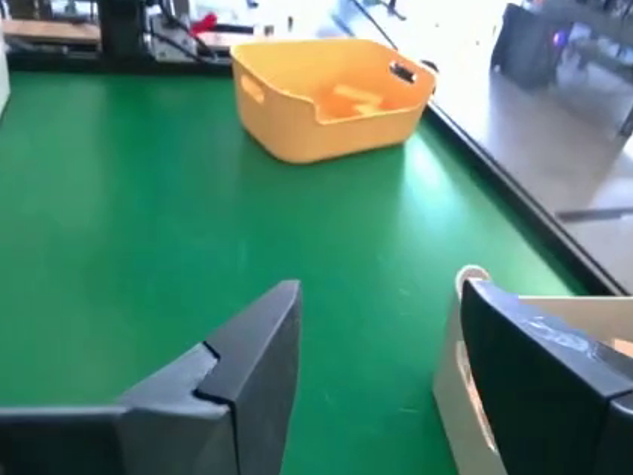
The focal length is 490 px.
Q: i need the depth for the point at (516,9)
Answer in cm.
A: 308.3
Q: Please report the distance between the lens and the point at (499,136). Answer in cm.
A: 254.1
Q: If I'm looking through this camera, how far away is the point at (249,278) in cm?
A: 35.7
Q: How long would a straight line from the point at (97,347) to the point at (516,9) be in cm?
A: 351.0
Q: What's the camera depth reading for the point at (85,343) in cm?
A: 29.8
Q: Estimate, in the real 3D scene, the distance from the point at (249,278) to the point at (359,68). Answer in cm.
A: 33.9
